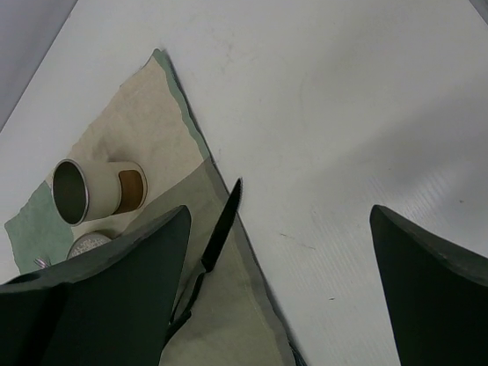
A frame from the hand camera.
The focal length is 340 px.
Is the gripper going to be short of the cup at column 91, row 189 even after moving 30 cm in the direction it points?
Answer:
no
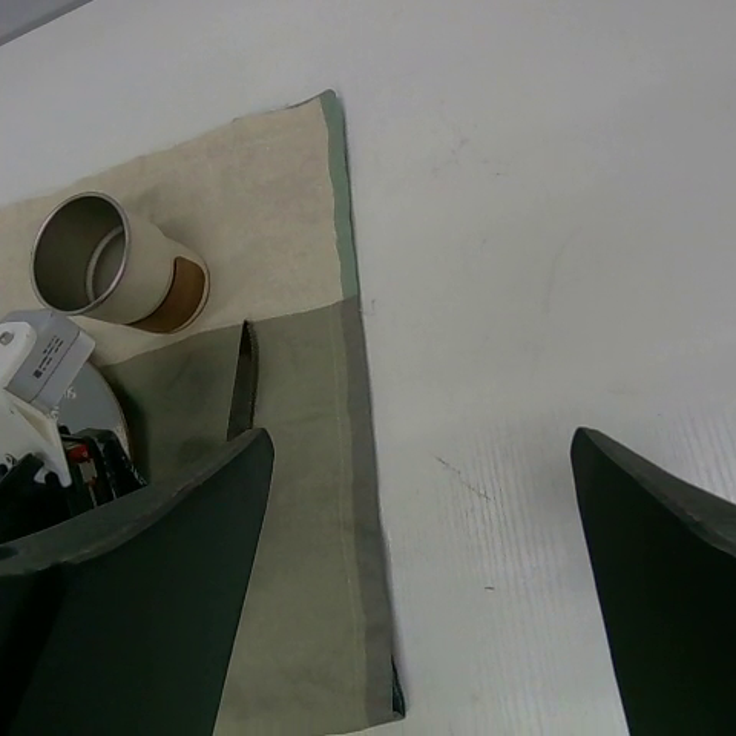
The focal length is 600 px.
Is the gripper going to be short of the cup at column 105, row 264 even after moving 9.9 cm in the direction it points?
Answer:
yes
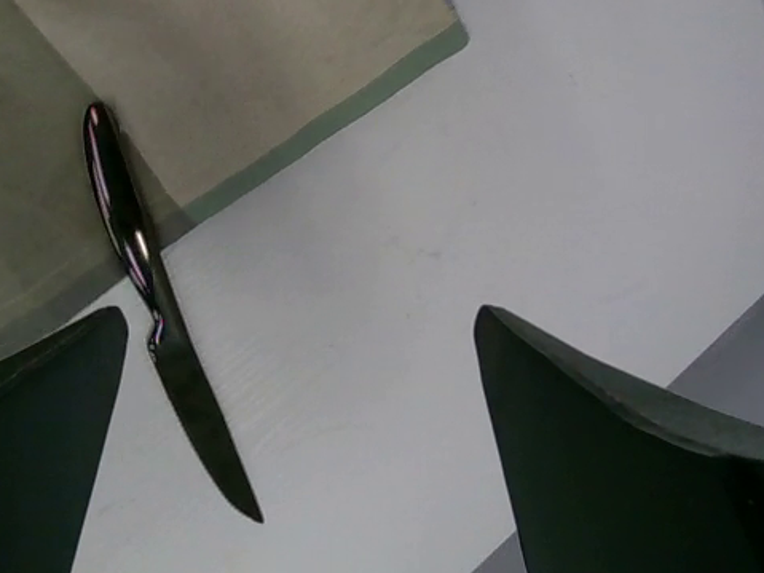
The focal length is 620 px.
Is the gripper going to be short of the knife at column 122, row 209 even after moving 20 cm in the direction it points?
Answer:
no
